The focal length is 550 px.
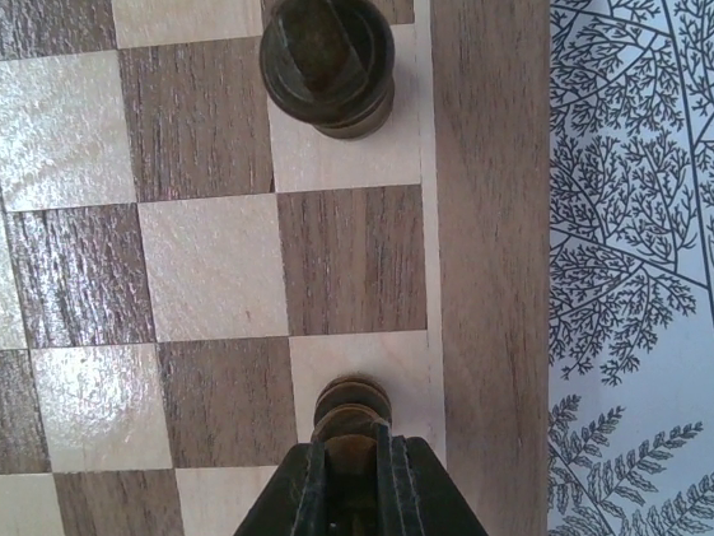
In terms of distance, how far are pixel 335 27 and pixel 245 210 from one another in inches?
2.44

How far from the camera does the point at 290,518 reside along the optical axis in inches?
2.53

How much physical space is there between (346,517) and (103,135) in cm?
9.0

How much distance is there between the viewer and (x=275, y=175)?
112 millimetres

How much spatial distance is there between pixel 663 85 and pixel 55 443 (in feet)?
0.543

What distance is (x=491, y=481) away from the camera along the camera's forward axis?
122mm

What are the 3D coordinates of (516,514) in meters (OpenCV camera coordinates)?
(0.036, 0.056, 0.123)

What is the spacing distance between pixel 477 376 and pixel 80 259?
0.294 ft

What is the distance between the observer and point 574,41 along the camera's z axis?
0.420 ft

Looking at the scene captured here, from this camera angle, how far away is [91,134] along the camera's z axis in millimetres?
112

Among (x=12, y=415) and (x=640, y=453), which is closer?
(x=12, y=415)

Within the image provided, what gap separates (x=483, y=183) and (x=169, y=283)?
2.72 inches

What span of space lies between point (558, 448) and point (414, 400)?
0.174ft

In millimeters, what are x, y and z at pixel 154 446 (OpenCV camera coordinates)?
(-47, 41, 124)

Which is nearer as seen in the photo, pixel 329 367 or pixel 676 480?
pixel 329 367

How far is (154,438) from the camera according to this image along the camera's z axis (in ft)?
0.407

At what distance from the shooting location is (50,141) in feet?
0.371

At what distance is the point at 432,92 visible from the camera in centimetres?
10.8

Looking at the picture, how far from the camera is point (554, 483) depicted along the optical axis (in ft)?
0.485

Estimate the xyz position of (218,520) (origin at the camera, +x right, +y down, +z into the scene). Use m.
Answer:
(-0.033, 0.059, 0.127)
